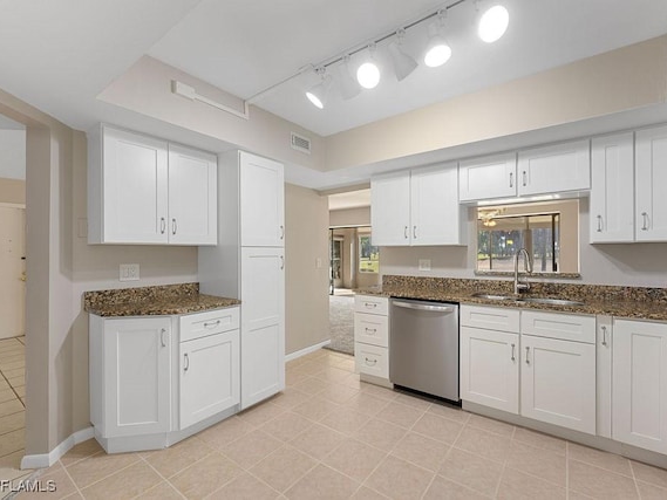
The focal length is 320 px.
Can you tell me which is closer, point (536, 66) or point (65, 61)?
point (65, 61)

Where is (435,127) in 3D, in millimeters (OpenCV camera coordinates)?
(858, -1027, 2589)

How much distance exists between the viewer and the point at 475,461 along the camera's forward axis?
76.0 inches

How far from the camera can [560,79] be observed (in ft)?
6.71

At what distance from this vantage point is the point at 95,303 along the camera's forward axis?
7.67ft

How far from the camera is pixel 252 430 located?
2.39 metres

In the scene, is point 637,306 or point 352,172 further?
point 352,172

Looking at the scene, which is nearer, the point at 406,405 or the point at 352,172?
the point at 406,405

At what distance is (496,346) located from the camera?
2377 millimetres

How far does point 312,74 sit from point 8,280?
18.7 ft

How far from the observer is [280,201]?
298cm

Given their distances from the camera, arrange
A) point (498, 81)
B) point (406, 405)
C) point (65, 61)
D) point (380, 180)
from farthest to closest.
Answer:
point (380, 180) → point (406, 405) → point (498, 81) → point (65, 61)

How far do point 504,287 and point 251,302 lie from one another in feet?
7.45

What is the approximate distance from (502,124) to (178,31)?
2182mm

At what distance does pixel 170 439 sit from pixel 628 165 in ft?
12.1

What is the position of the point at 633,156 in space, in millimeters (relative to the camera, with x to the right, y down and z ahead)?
(2083, -649, 2075)

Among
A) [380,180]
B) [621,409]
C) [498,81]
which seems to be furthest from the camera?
[380,180]

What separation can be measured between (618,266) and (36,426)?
4.18 m

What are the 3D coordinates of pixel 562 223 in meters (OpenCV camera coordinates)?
(1.95, -0.23, 2.59)

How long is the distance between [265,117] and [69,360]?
2328 mm

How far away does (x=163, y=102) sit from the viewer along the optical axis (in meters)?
2.12

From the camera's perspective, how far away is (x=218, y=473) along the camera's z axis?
192 cm

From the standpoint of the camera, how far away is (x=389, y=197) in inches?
129
